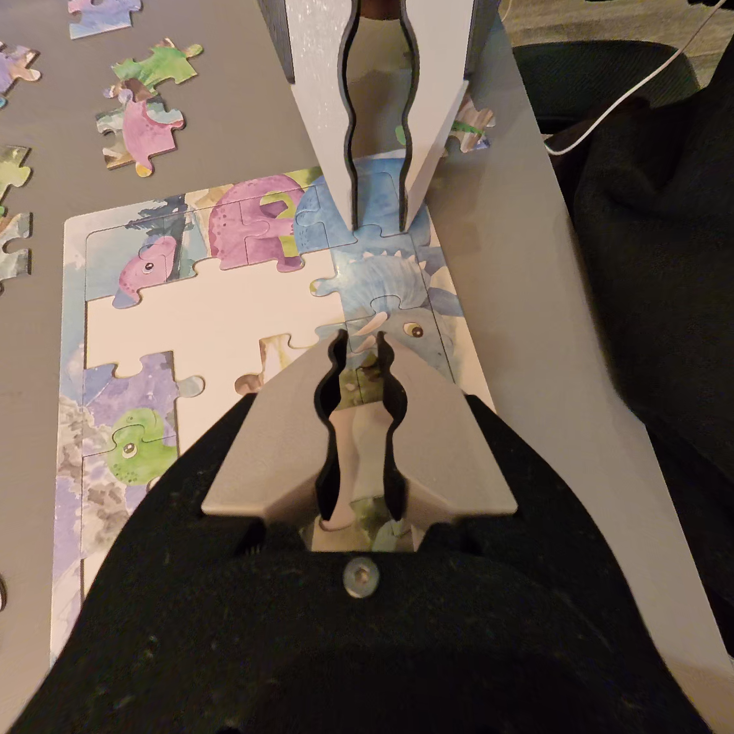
> farther from camera: the spot at (251, 588) or the spot at (64, 292)?
The spot at (64, 292), by depth.
> For the spot at (99, 401) and the spot at (364, 22), whose distance to the camera is larger?
The spot at (364, 22), it's more distant.
> Roughly how much farther back than the spot at (662, 471) is the spot at (652, 48)?
Around 13.2 cm, I think.
> Given 30 cm, is the spot at (434, 152) nearer the camera than that?
yep
> Estimate the true distance between the spot at (99, 401) and the spot at (64, 292).
Around 7.2 cm, point to point.
